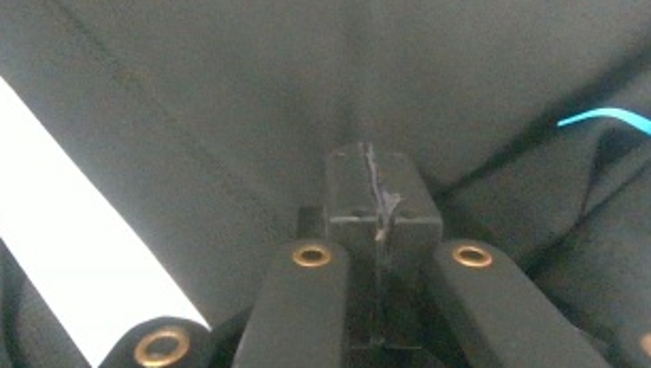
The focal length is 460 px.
Give the depth of the black garment at pixel (526, 32) relative to the camera. Answer in mm. 113 millimeters
The black garment at pixel (526, 32) to the spot at (143, 39), how far? Answer in mm. 115 millimeters
In the actual world, the spot at (526, 222) is how far from the spot at (47, 352)? Answer in mm. 165 millimeters
